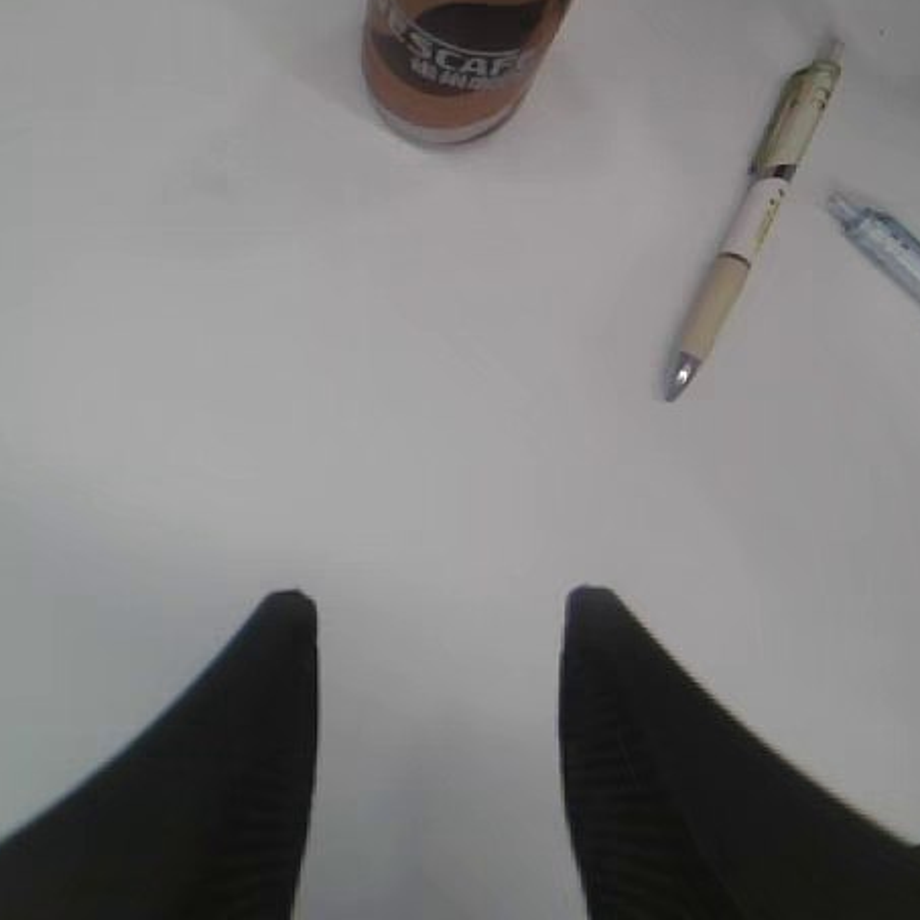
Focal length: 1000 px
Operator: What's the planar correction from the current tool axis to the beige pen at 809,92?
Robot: Right: 13.2 centimeters / up: 4.6 centimeters.
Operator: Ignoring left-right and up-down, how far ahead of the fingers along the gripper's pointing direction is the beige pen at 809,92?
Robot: 27.0 centimeters.
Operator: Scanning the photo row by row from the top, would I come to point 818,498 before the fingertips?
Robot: Yes.
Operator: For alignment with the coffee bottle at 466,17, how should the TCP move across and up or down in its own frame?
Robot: Right: 0.8 centimeters / up: 7.2 centimeters.
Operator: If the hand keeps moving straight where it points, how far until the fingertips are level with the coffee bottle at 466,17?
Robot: 18.0 centimeters.
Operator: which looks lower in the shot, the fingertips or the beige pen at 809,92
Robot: The fingertips.
